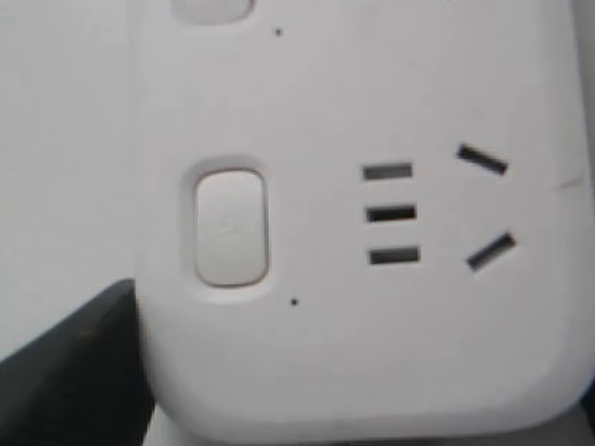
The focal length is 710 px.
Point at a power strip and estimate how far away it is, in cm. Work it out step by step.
Location: (367, 100)
Edge pixels: (138, 150), (587, 141)
Size in the image = √((587 - 138)² + (150 - 141)²) = 449 px
Real size ≈ 6.7 cm
Distance = focal length · real size / size in the image = 710 · 6.7 / 449 = 10.6 cm
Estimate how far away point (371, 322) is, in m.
0.100
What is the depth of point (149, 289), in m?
0.106
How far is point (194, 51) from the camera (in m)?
0.109
